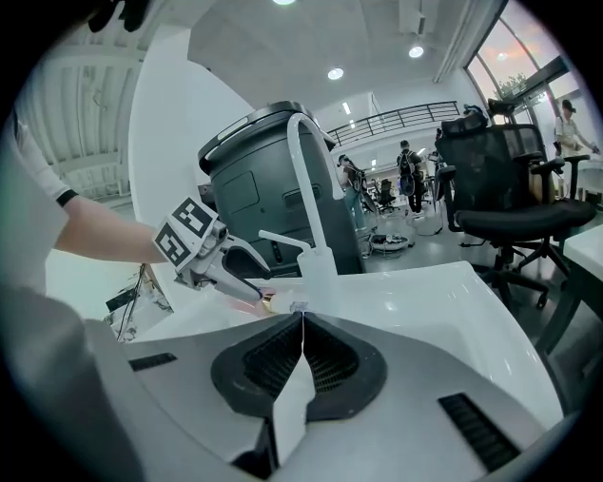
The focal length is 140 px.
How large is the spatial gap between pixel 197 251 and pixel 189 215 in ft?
0.181

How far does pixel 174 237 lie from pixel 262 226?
1.187ft

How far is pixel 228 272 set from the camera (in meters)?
0.212

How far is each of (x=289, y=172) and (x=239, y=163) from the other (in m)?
0.202

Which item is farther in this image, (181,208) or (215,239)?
(215,239)

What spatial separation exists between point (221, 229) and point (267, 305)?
17.1 centimetres

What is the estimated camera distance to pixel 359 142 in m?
4.515

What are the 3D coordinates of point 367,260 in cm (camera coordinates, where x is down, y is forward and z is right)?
(21.5, 153.0, 74.8)

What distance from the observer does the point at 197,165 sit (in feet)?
1.636

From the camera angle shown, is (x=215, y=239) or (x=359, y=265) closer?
(x=215, y=239)

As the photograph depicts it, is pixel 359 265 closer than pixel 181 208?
No

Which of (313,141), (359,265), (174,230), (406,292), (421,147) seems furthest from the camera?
(421,147)

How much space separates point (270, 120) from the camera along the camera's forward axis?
1.357ft

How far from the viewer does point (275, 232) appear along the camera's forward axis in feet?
1.652

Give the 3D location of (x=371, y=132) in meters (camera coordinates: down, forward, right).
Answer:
(-4.027, 4.252, 2.567)

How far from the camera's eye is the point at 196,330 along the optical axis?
0.854 feet

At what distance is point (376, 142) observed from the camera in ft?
14.113

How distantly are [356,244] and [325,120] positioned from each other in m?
6.013

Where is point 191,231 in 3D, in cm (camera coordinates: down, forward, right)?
(-1.3, 16.5, -14.7)

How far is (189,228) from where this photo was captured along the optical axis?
164mm

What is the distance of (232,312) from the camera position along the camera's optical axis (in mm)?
312

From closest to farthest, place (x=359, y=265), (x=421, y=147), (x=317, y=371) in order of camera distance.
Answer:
(x=317, y=371) < (x=359, y=265) < (x=421, y=147)

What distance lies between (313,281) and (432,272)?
21.2cm
